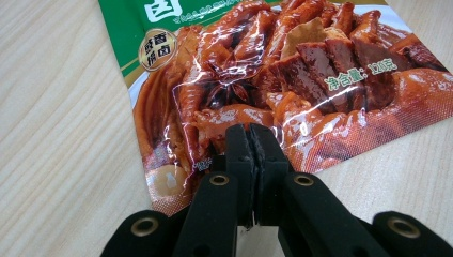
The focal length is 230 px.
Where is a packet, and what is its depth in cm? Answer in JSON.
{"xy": [316, 69], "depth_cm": 11.7}
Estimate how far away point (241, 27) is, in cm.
13.0
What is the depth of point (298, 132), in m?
0.11
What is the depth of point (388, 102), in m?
0.11
